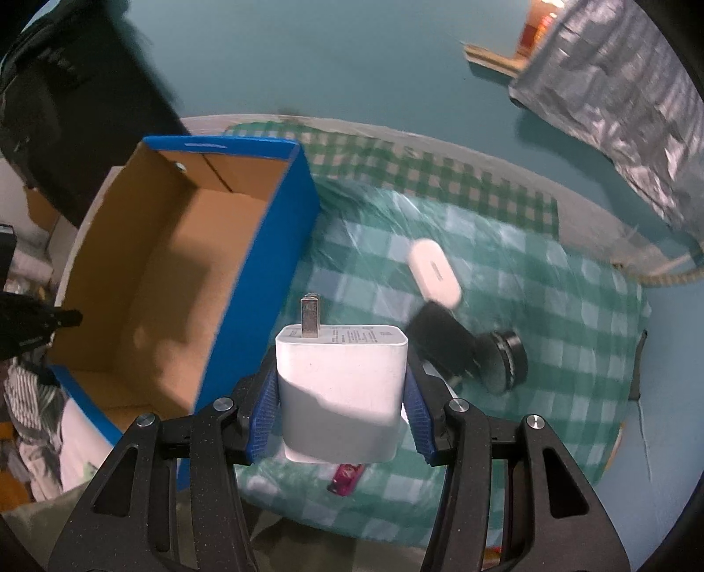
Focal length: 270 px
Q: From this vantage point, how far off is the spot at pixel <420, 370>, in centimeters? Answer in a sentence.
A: The spot at pixel <420, 370> lies at roughly 9.6 cm from the camera.
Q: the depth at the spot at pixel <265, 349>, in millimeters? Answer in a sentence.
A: The spot at pixel <265, 349> sits 265 mm from the camera.
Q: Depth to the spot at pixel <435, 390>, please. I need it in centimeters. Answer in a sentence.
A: The depth of the spot at pixel <435, 390> is 8.4 cm.
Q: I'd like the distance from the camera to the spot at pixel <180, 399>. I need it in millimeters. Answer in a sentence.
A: The distance between the lens and the spot at pixel <180, 399> is 258 mm.
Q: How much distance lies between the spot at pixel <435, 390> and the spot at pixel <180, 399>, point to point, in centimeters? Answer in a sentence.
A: As the crow flies, the spot at pixel <435, 390> to the spot at pixel <180, 399> is 29.8 cm.
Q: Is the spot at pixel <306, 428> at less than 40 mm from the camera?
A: No.
